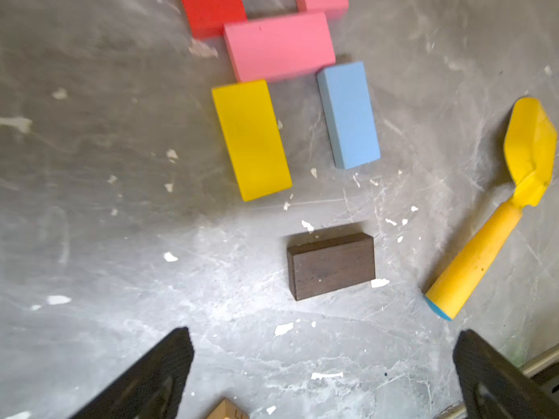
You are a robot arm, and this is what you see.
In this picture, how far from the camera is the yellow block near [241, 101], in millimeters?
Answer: 151
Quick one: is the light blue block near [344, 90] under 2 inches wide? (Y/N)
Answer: Y.
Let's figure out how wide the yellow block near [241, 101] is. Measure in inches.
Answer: 1.2
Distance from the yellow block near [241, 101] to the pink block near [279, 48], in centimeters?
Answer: 3.7
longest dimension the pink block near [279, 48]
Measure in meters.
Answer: 0.062
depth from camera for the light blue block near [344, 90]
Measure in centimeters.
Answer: 17.3
